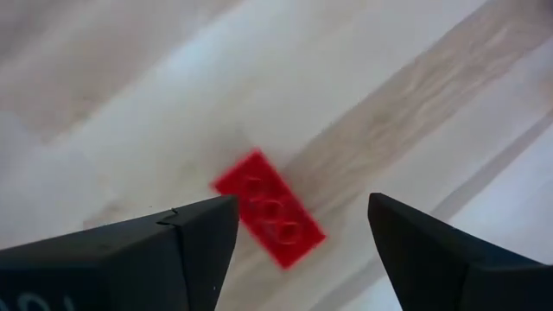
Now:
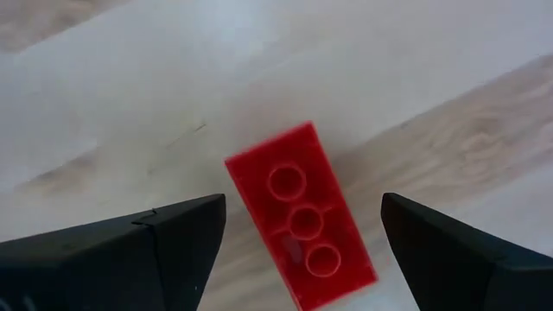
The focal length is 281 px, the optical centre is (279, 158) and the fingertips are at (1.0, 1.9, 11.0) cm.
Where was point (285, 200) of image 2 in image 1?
[255, 201]
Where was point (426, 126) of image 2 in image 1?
[341, 129]
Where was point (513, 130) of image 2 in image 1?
[401, 116]
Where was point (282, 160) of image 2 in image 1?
[247, 176]
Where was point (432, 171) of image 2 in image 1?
[351, 157]
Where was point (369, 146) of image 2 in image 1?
[305, 152]
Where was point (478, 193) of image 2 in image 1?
[386, 164]
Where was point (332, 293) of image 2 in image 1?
[298, 253]
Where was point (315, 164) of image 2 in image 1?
[269, 175]
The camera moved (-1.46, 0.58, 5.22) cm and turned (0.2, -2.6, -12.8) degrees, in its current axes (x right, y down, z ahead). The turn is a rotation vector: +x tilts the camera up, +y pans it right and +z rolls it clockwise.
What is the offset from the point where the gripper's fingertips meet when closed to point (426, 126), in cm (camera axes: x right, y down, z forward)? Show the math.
Match in image 1: (341, 129)
Lens distortion: small
With the camera's turn undone = (341, 129) rotated by (-0.2, 2.6, 12.8) degrees = (359, 146)
Parallax in x = 359 − 426 = -67 px
Pixels from centre = 359 − 279 = 80 px
Depth = (focal length × move right − pixels from centre × move ahead) / parallax = (281 × (-1.46) − 80 × 5.22) / (-67) = (-410.26 − 417.6) / (-67) = -827.86 / (-67) = 12.4 cm
Right of the camera = (x − centre x) × depth / focal length = (426 − 279) × 12.4 / 281 = 6.5 cm
Down from the camera = (y − centre y) × depth / focal length = (126 − 158) × 12.4 / 281 = -1.4 cm
Offset = (right, down, depth) − fingertips = (6.5, -1.4, 12.4) − (1.0, 1.9, 11.0) = (5.5, -3.3, 1.4) cm
Would the fingertips close on that exact spot? no
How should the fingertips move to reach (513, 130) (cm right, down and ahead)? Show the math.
Match in image 1: (401, 116)
Lens distortion: small
With the camera's turn undone = (401, 116) rotated by (-0.2, 2.6, 12.8) degrees = (423, 146)
Parallax in x = 423 − 513 = -90 px
Pixels from centre = 423 − 279 = 144 px
Depth = (focal length × move right − pixels from centre × move ahead) / parallax = (281 × (-1.46) − 144 × 5.22) / (-90) = (-410.26 − 751.68) / (-90) = -1161.94 / (-90) = 12.9 cm
Right of the camera ≈ 10.9 cm
Down from the camera ≈ -1.3 cm
Offset = (right, down, depth) − fingertips = (10.9, -1.3, 12.9) − (1.0, 1.9, 11.0) = (9.9, -3.2, 1.9) cm
Would the fingertips close on that exact spot? no
